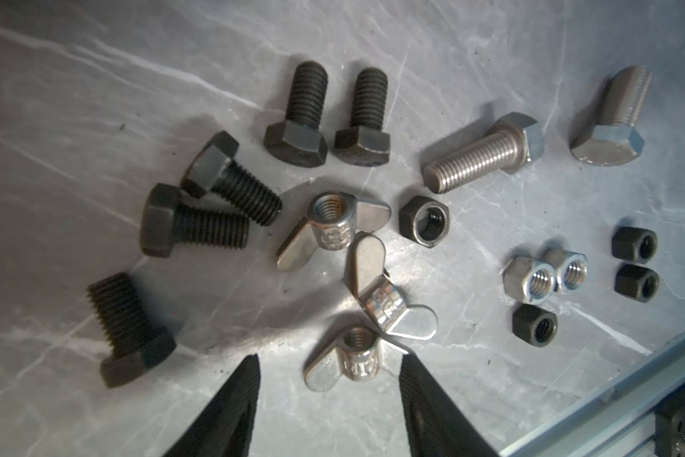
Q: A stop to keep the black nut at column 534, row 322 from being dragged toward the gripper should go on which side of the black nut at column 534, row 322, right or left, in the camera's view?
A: Left
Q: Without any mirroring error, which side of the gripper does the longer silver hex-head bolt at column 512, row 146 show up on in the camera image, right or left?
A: Right
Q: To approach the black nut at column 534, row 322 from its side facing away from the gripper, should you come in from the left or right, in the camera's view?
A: Right
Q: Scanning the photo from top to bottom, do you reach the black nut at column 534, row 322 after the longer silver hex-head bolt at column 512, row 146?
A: Yes
